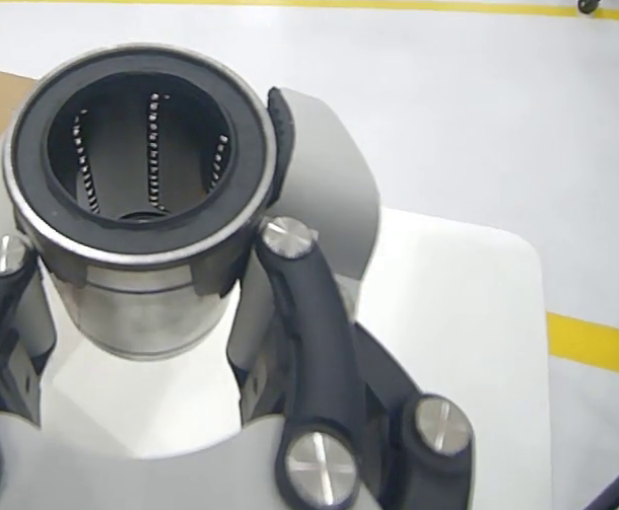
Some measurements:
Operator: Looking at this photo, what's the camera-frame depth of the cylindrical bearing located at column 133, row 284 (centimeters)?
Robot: Around 8.1cm.
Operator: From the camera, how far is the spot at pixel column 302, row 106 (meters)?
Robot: The spot at pixel column 302, row 106 sits about 0.105m away.
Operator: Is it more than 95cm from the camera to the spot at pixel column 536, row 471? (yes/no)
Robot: No.
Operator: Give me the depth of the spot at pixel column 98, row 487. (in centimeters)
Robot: Roughly 5.7cm from the viewpoint.
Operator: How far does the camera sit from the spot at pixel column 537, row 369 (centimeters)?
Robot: 41.9cm, roughly.
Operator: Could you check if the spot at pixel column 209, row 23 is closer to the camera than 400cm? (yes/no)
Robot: Yes.
